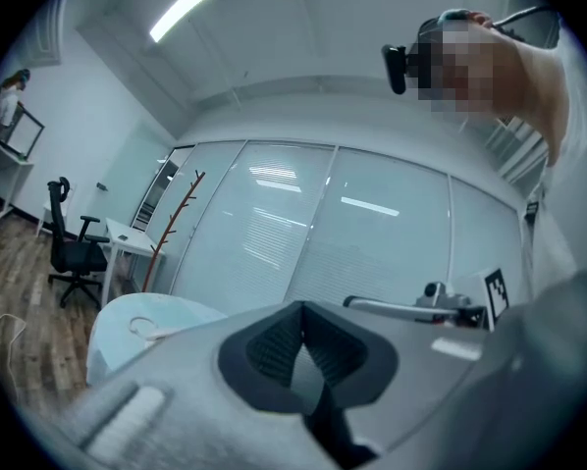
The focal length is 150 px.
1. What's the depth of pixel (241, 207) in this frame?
4.2 ft
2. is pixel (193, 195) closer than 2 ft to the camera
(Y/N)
N
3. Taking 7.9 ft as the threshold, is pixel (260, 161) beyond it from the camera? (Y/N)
N
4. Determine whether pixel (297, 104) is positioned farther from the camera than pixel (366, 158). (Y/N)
Y
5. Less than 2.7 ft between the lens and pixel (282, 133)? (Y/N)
N
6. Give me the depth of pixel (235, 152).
5.2 ft
